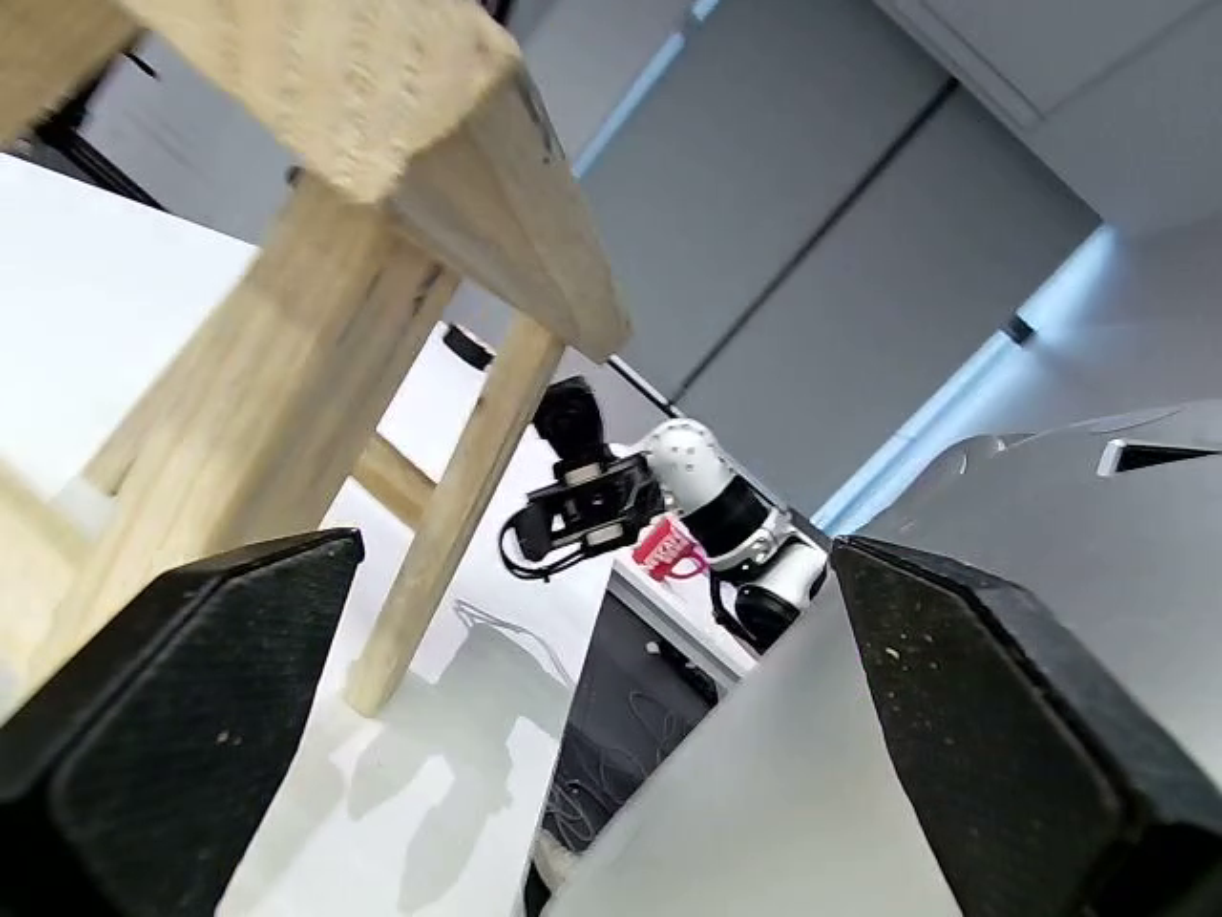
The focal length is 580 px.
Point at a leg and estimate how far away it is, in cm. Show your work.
Location: (524, 367)
Edges: (428, 507), (474, 530)
Apparent span = sqrt((474 - 428)^2 + (530 - 507)^2) = 51 px
Actual span ≈ 2.4 cm
Depth = focal length * actual span / apparent span = 580 * 2.4 / 51 = 27.3 cm
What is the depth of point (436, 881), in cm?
25.0
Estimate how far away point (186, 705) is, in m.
0.06
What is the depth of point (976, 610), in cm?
6.6
